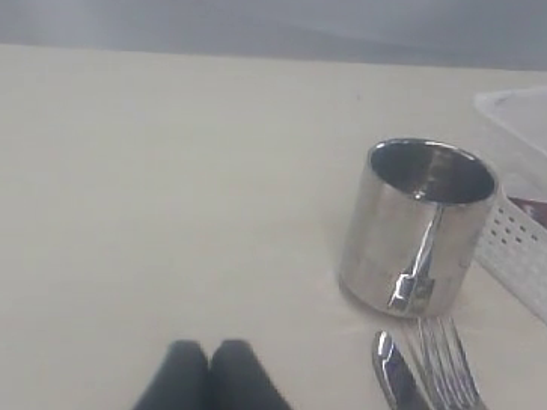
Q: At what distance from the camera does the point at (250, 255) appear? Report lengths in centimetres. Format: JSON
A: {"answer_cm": 44.6}
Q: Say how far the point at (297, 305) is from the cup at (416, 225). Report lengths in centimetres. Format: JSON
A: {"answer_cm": 8.2}
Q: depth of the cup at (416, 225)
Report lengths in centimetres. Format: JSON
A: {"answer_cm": 37.8}
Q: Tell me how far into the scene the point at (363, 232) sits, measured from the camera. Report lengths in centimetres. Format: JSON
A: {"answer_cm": 40.3}
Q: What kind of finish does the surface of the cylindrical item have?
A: Shiny, reflective metal
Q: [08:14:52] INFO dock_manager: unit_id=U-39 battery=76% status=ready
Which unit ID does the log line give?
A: The unit ID in the log line is U-39.
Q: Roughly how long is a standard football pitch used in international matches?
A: About 100 to 110 metres
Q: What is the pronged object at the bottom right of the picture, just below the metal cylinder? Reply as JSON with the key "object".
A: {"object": "fork"}
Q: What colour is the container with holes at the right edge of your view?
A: White
